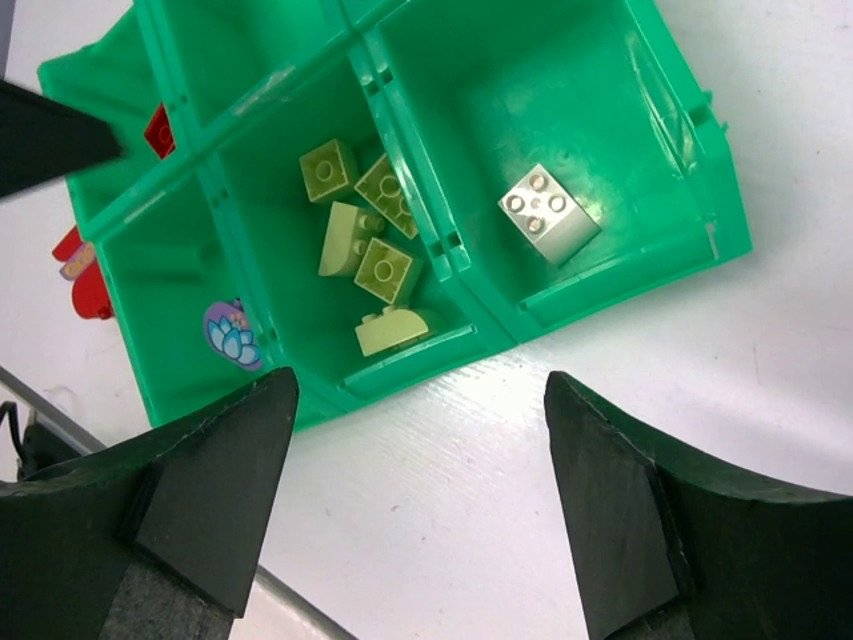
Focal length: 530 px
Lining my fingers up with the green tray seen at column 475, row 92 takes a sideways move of 27 millimeters right.
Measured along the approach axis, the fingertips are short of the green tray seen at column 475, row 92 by 228 millimeters.
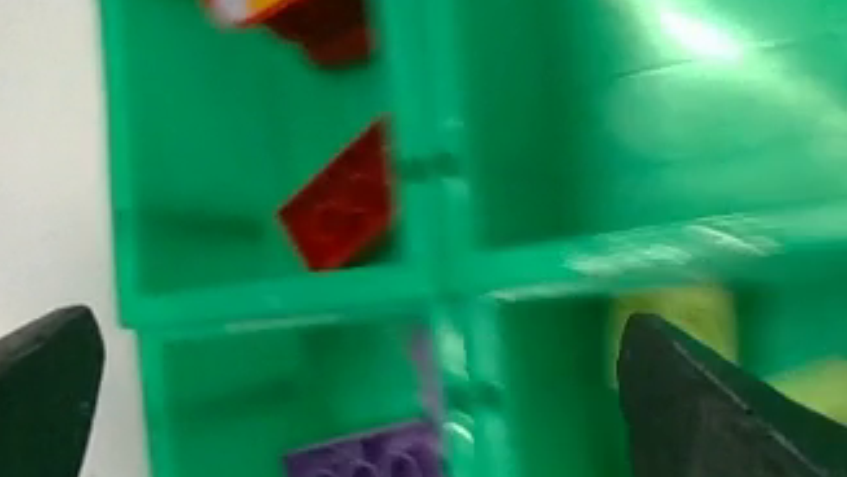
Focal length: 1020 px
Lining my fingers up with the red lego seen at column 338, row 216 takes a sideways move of 14 millimeters left.
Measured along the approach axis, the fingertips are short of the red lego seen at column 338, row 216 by 142 millimeters.
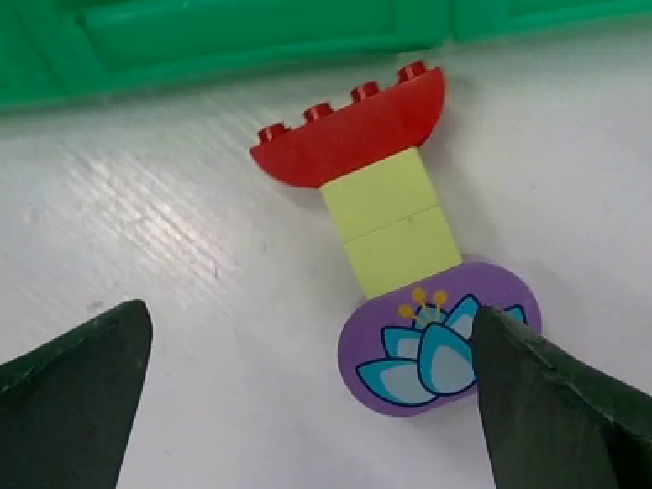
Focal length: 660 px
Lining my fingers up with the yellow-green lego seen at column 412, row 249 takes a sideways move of 30 millimeters right.
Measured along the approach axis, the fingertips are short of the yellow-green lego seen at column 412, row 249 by 44 millimeters.
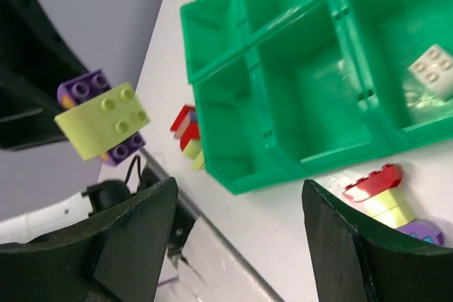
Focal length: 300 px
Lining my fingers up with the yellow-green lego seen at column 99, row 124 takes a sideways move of 89 millimeters left.
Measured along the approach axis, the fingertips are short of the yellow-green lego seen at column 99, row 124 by 48 millimeters.
